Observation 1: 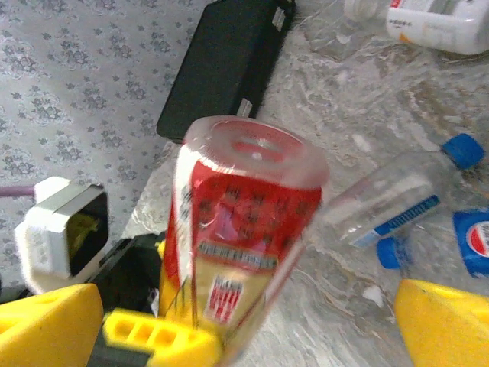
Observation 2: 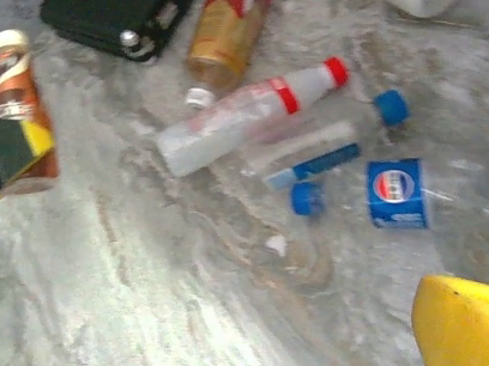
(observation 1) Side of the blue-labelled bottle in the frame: right.
